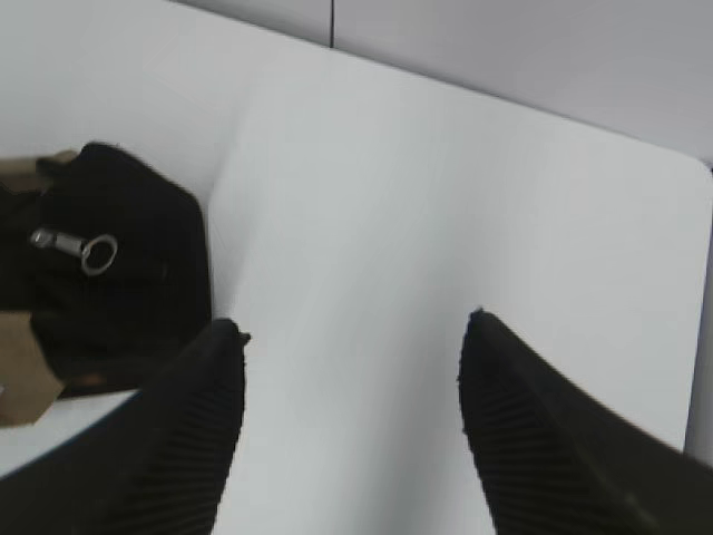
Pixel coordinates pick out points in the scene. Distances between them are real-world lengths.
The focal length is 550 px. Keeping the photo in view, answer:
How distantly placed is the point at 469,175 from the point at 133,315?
29.7 centimetres

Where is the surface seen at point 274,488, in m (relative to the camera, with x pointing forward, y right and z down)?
(0.439, -0.067, 0.193)

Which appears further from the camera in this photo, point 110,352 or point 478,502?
point 478,502

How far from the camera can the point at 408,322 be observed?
0.464m

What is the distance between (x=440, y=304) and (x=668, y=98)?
0.248 metres

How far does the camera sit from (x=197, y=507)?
0.090 m

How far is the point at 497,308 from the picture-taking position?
469 millimetres

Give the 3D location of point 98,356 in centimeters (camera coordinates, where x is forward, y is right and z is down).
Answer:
(35.6, -16.8, 7.0)

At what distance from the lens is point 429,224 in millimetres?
478

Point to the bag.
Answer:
[135, 302]

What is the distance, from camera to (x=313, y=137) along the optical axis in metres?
0.486

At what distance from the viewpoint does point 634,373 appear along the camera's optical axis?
1.520ft

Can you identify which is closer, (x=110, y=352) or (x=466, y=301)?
(x=110, y=352)

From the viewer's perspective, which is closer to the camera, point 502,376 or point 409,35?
point 502,376

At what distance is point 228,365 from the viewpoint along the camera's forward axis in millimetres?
106

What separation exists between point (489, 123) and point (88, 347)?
1.206 ft

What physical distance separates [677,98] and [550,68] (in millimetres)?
103

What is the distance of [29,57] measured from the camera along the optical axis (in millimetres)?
486
